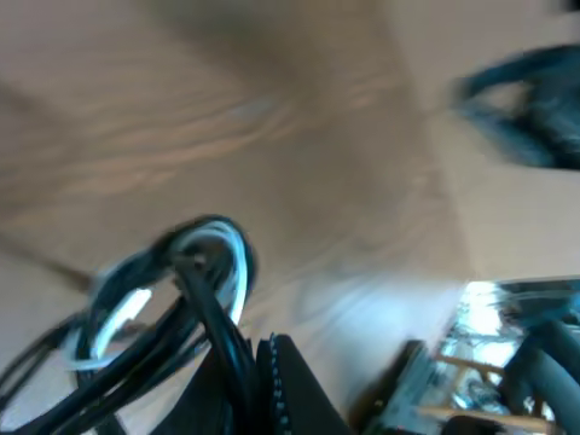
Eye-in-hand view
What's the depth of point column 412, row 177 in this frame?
79.2 cm

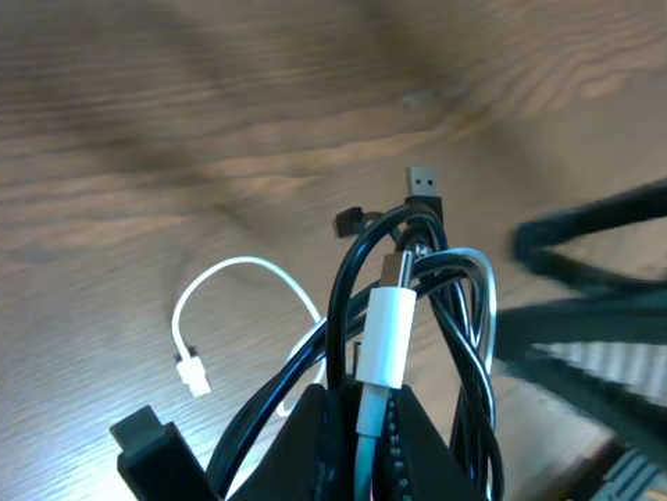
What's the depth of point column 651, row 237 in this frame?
56.8 cm

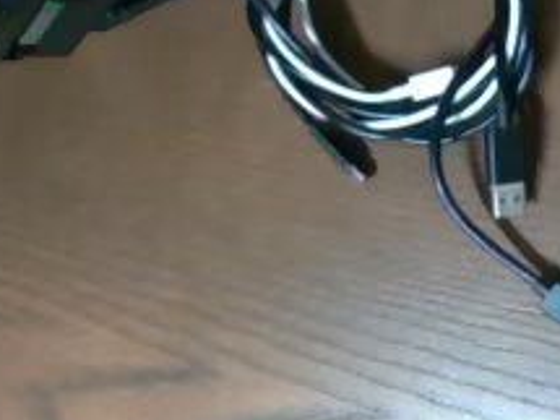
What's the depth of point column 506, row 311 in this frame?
31.5 cm

